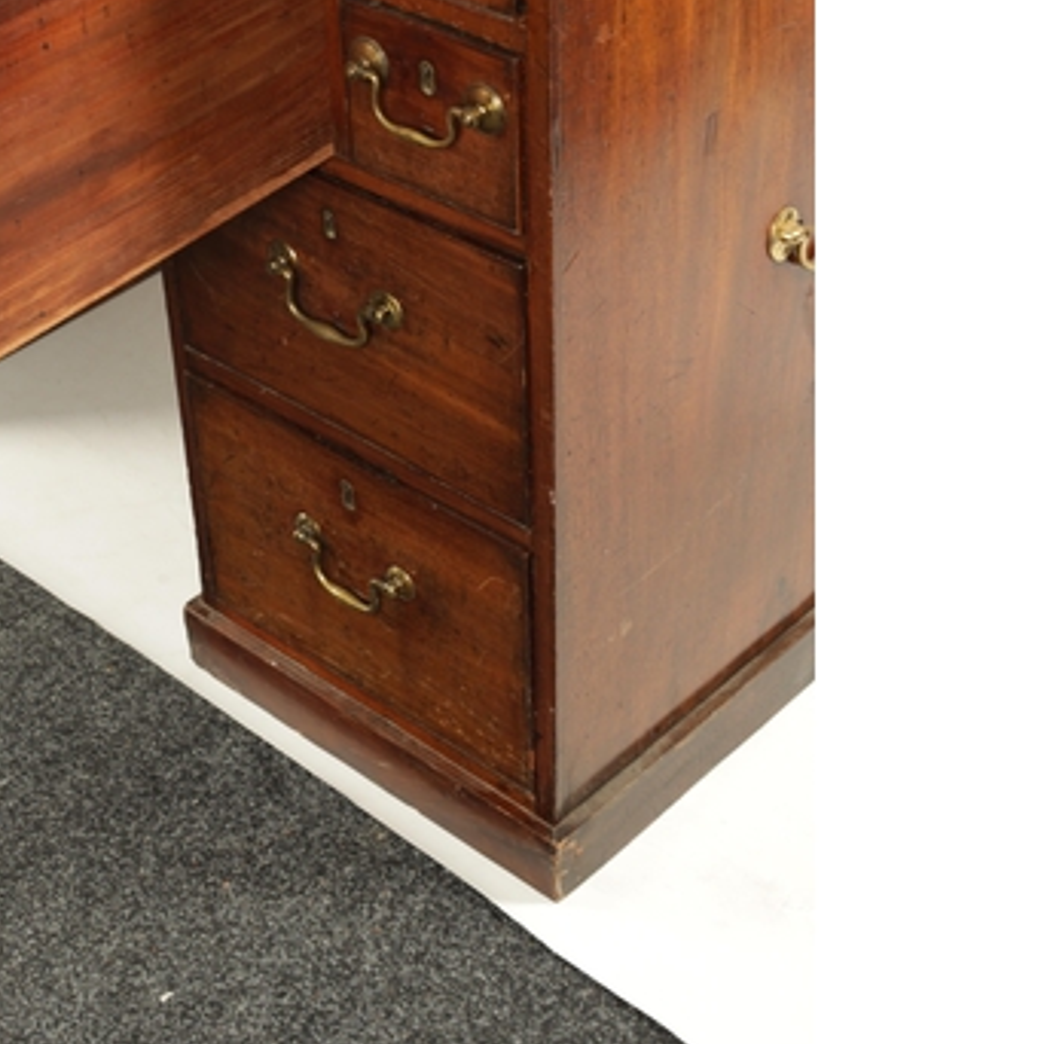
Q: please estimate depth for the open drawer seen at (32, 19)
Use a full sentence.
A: The distance from the camera to the open drawer seen at (32, 19) is 1.79 metres.
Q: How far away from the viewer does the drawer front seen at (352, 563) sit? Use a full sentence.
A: In camera coordinates, the drawer front seen at (352, 563) has a depth of 2.30 metres.
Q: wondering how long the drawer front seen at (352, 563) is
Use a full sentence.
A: The estimated length of the drawer front seen at (352, 563) is 0.34 metres.
